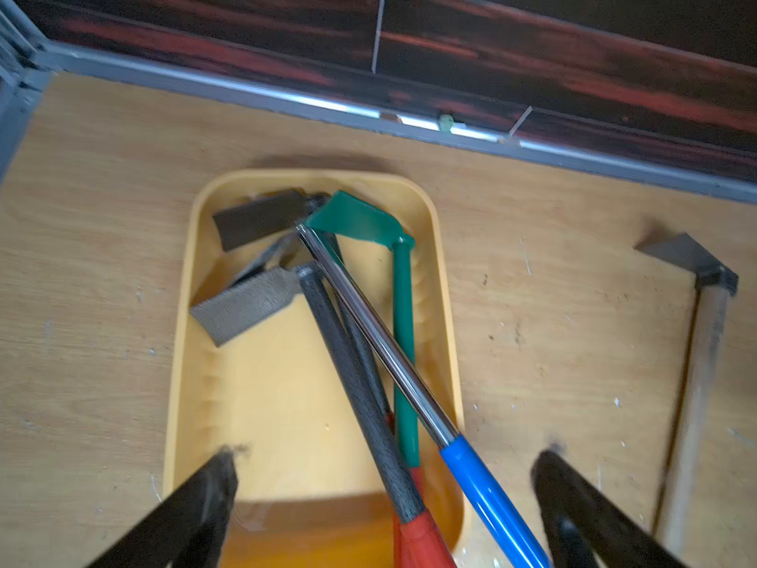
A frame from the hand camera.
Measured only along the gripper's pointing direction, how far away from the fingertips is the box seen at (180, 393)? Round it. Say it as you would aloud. fourteen centimetres
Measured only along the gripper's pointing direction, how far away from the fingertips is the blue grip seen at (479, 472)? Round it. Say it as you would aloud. ten centimetres
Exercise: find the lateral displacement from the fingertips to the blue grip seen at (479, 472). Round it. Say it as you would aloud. right by eight centimetres
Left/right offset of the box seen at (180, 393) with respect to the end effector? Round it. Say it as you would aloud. left by sixteen centimetres
